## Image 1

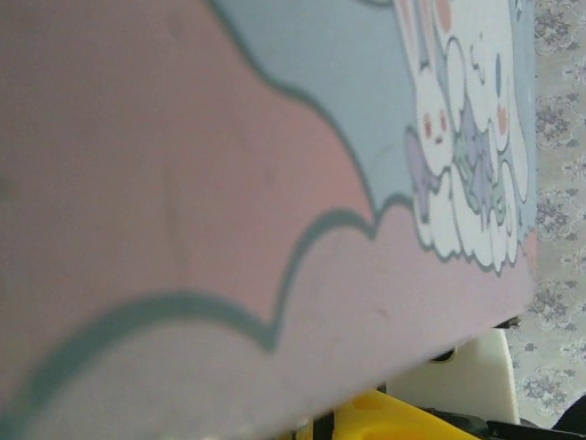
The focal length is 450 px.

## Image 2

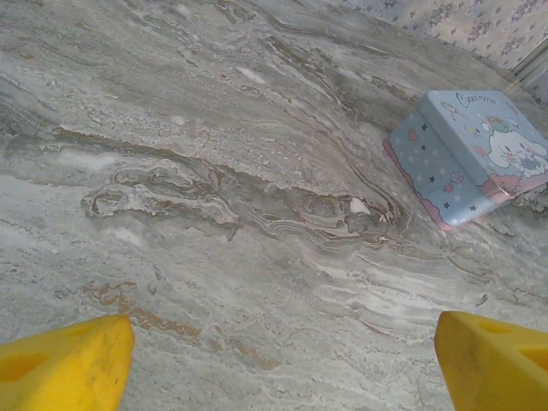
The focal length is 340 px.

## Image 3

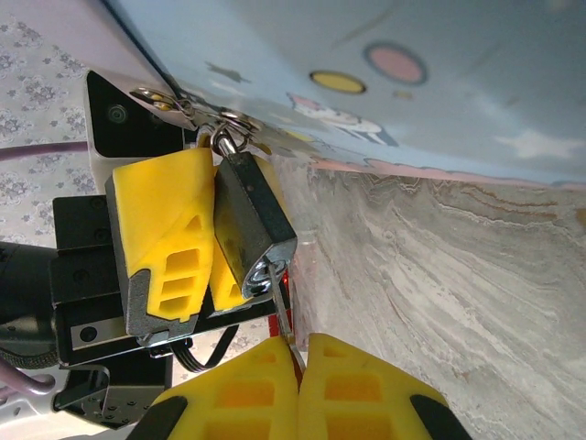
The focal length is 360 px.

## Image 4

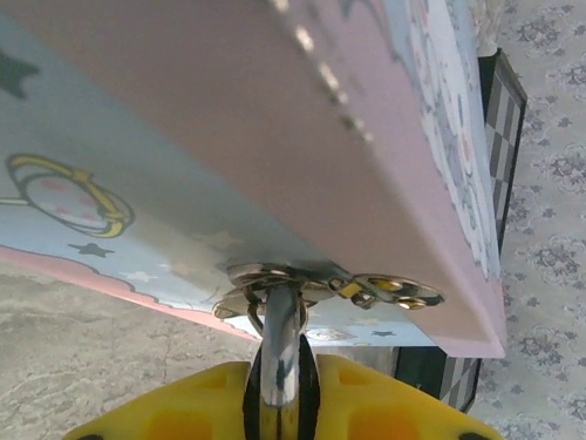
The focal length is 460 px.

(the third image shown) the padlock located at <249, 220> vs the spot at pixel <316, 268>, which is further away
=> the spot at pixel <316, 268>
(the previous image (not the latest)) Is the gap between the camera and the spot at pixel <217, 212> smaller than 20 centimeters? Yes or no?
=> yes
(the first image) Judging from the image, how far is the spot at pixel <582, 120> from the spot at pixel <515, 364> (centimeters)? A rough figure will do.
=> about 32 centimeters
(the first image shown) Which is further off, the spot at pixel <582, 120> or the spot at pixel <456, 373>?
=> the spot at pixel <582, 120>
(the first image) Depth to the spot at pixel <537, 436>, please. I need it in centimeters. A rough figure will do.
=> about 15 centimeters
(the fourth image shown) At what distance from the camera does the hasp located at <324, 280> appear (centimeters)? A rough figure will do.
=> about 8 centimeters
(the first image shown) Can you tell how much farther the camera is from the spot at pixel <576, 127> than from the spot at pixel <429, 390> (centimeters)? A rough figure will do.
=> about 38 centimeters
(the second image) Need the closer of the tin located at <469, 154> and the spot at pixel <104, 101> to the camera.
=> the spot at pixel <104, 101>
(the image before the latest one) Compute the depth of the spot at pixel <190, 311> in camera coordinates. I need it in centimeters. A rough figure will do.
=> about 13 centimeters
